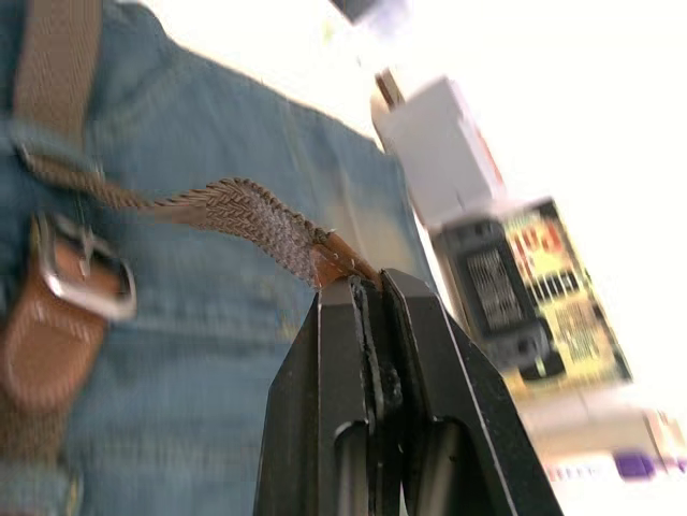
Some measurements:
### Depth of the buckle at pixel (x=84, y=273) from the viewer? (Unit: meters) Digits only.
0.162

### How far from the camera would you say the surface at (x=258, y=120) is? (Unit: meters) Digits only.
0.369

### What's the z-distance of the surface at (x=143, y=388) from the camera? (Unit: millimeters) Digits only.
197

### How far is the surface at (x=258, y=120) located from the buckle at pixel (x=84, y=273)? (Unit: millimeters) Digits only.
243

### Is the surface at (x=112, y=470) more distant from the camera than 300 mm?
no

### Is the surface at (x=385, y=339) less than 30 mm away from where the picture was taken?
no

